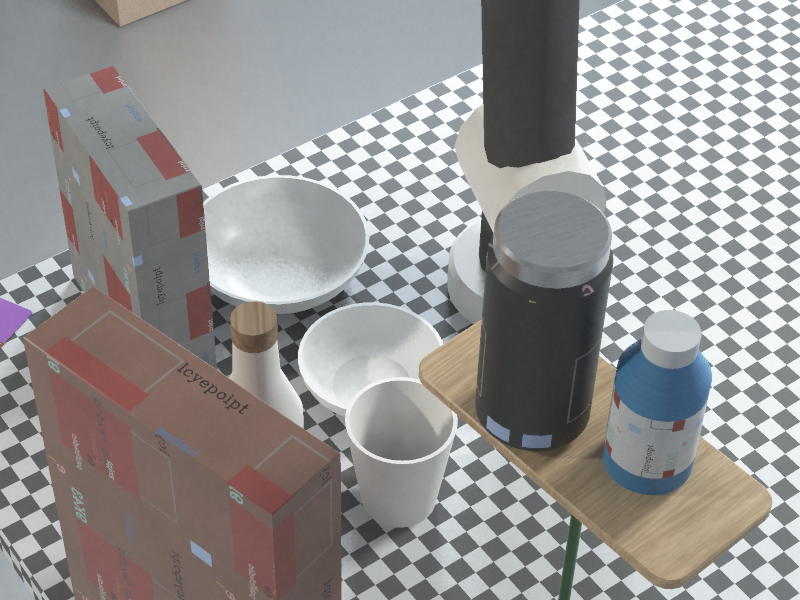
[request] Tell me by how much the point at x=229, y=70 is farther from the camera than the bottle @ x=658, y=406. Measure in feet. Number only.
[reply] 5.6
[request] Tell me by how much the point at x=3, y=31 is farther from the camera than the point at x=395, y=331. Measure in feet. Number only.
[reply] 4.2
[request] The cup @ x=400, y=435 is how far from the camera? Measure in feet. Number only.
[reply] 4.3
[request] How far is the bowl @ x=283, y=242 from me, looking through this camera? Measure in feet. Number only.
[reply] 4.9
[request] Is distance camera to the point at x=343, y=385 smaller than 10 ft?
[reply] yes
[request] Tell me how far into the scene the point at x=365, y=242 sits, measured from the camera. Measure in feet. Number only.
[reply] 4.8
[request] Looking at this photo, is the point at x=470, y=171 or the point at x=447, y=155 farther from where the picture was taken?
[reply] point at x=447, y=155
[request] What's the spatial distance between the cup @ x=400, y=435 and the bowl @ x=283, y=242? Measure in feet. Number only.
[reply] 0.8
